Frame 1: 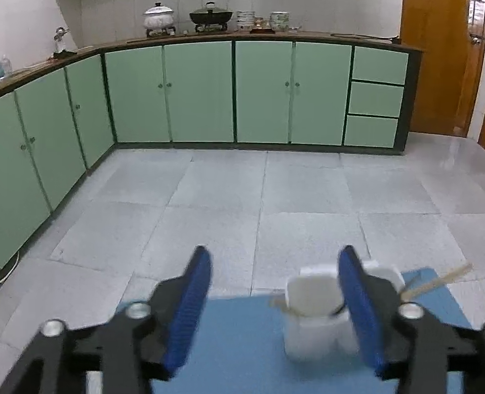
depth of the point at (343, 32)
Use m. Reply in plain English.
It's 2.01 meters away.

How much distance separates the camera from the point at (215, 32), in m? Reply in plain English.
About 1.83 meters from the camera.

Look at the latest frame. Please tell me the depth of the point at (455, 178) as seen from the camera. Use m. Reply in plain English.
Looks like 1.71 meters.

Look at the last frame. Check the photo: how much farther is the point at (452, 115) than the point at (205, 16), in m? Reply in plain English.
0.45 meters farther.

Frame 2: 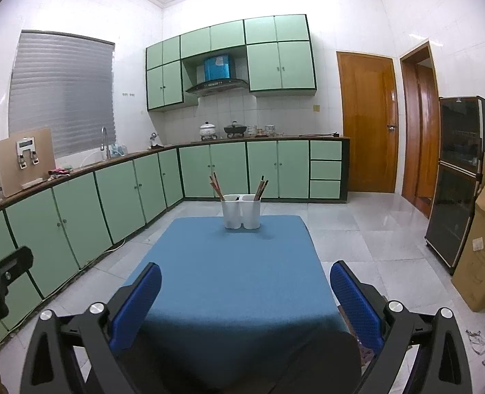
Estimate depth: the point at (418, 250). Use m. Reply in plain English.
The camera is 1.25 meters from the point at (418, 250).

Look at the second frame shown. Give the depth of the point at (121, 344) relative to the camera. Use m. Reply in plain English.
The camera is 0.06 meters from the point at (121, 344).

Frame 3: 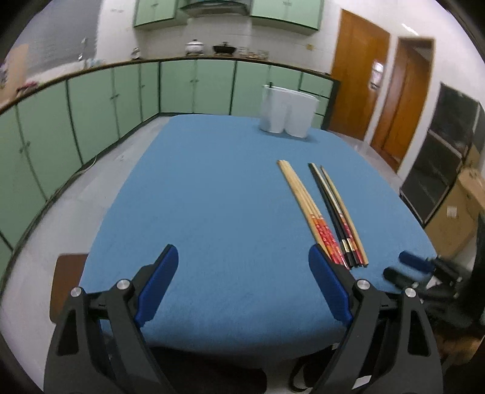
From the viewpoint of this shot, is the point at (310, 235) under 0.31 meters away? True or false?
true

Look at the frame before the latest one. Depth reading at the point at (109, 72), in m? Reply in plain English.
Depth: 1.93 meters.

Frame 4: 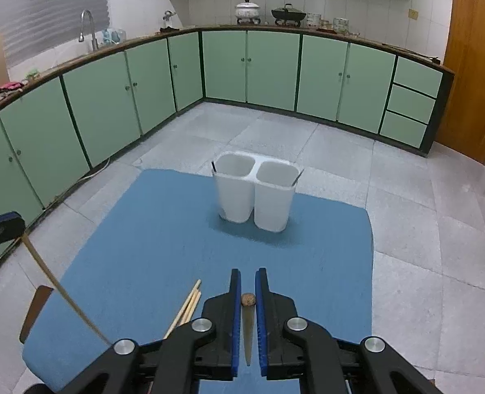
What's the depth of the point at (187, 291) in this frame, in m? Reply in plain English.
Roughly 0.40 meters.

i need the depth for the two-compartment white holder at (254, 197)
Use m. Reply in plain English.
0.47 meters or so.

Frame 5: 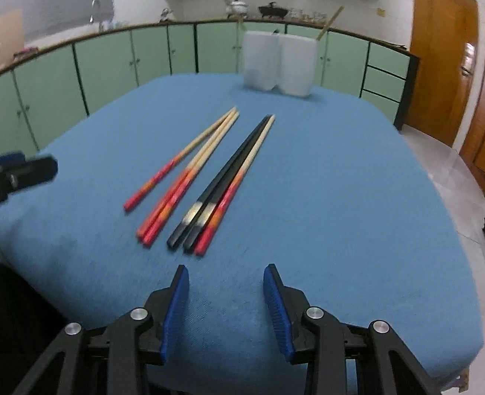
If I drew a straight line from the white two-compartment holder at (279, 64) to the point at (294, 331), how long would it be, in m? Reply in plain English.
Best guess: 0.46 meters.

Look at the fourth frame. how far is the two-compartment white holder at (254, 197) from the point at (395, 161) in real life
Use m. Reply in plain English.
Close to 1.66 meters.

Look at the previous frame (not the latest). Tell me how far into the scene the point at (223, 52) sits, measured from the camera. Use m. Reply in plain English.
Somewhere near 2.01 meters.

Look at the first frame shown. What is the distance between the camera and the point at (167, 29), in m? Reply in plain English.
Maybe 1.91 meters.

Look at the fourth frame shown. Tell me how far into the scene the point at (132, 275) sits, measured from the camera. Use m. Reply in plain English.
About 0.42 meters.

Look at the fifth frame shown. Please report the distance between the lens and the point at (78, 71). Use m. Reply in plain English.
I'd say 1.02 meters.

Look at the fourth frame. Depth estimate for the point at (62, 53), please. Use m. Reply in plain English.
Roughly 1.34 meters from the viewpoint.

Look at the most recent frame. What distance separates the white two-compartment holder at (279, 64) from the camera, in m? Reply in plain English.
0.40 meters.

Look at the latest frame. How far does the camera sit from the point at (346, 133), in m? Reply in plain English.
Its depth is about 0.30 meters.

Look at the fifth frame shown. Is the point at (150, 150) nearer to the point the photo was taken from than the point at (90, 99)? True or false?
true

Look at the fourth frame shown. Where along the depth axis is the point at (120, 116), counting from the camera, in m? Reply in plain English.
1.57 meters.

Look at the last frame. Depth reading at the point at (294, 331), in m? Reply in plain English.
0.07 meters from the camera.

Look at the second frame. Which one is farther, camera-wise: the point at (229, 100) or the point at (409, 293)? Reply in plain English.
the point at (229, 100)

